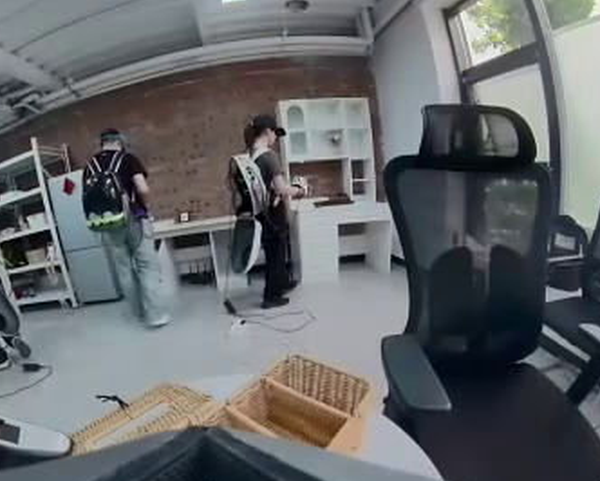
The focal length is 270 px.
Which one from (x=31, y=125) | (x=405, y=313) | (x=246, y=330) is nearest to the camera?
(x=246, y=330)

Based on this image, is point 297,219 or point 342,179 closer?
point 297,219

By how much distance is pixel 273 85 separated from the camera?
3.172 meters

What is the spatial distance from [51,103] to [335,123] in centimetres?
334.5

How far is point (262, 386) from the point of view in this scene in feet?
1.044

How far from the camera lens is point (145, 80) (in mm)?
2799

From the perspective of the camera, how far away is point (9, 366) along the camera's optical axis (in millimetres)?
1189

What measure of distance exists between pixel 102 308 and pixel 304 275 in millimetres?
2258

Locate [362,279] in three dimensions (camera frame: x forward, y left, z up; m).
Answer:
(2.982, -0.664, -0.395)

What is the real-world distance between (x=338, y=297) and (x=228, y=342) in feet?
3.774

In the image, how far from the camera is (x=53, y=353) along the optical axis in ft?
4.768

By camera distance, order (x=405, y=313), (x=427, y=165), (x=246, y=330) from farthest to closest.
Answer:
(x=405, y=313)
(x=246, y=330)
(x=427, y=165)

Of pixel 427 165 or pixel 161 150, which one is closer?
pixel 427 165

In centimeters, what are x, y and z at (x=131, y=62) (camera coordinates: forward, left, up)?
(283.1, 191.6, 240.0)

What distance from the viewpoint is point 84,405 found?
0.995 m

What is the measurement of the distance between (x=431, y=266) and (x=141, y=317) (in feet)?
7.386

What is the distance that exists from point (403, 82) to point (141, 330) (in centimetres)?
357.3

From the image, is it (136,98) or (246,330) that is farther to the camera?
(136,98)

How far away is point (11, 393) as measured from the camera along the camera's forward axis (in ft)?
3.067

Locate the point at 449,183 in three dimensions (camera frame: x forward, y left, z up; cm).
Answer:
(77.6, -41.4, 16.2)

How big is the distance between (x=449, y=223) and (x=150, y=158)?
323.6 cm

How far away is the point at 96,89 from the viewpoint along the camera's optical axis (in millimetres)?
2445

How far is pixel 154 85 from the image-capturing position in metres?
2.840
